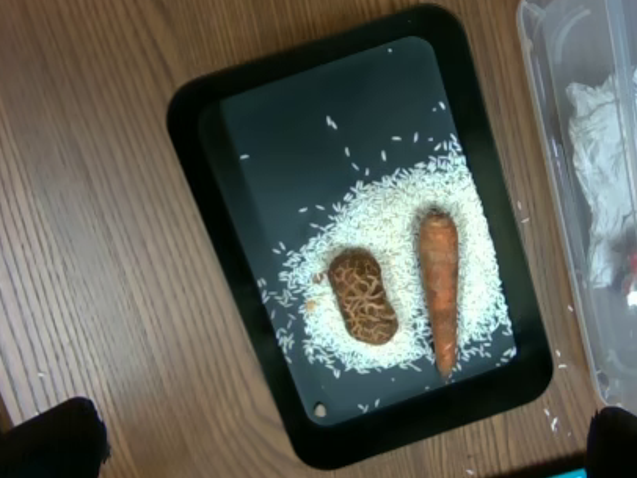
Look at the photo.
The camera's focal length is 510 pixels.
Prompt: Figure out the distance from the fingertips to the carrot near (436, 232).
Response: 25.1 cm

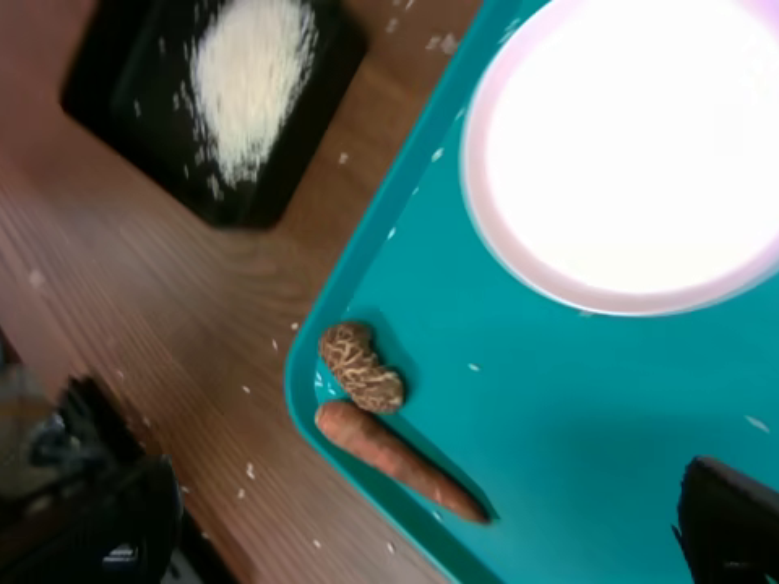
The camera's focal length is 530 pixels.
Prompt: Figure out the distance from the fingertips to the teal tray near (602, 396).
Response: 21.5 cm

